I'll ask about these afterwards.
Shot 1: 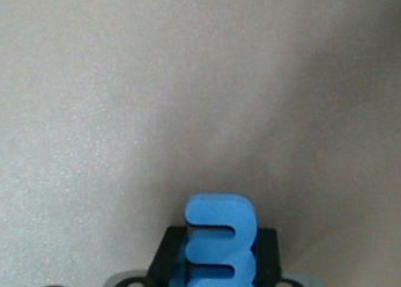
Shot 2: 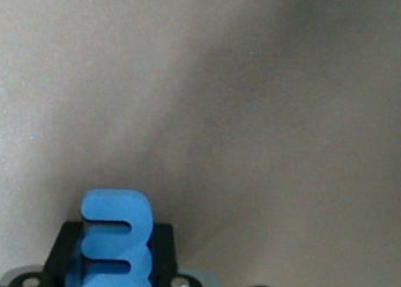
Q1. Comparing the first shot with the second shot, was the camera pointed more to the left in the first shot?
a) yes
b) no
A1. a

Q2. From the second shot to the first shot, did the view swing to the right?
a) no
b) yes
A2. a

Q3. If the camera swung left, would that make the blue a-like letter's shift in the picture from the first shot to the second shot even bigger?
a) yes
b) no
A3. b

